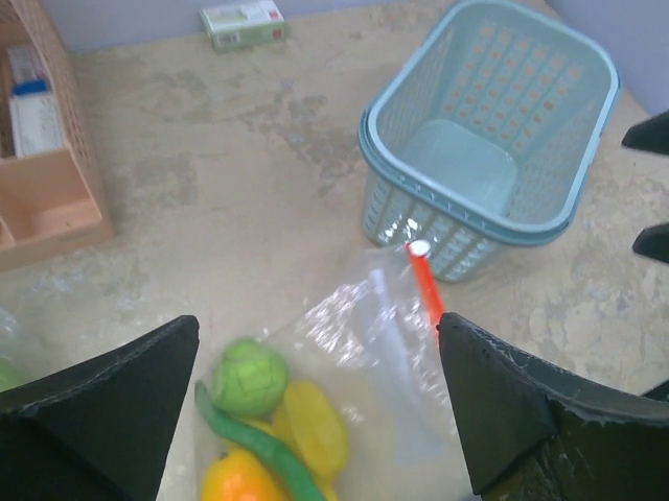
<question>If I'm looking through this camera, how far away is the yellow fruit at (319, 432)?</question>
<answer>33.9 centimetres.</answer>
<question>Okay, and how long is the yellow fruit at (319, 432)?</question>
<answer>8.2 centimetres.</answer>
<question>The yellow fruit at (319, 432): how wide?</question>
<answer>4.4 centimetres.</answer>
